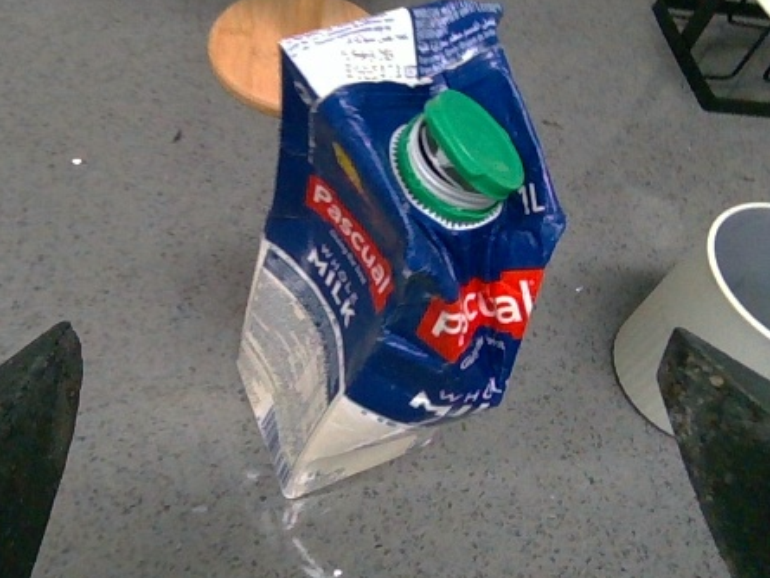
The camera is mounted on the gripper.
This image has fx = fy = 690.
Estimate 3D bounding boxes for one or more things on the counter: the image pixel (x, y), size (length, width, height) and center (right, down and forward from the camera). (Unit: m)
blue milk carton: [416, 220], [0.084, 0.057, 0.200], [-0.006, 0.016, 0.238] m

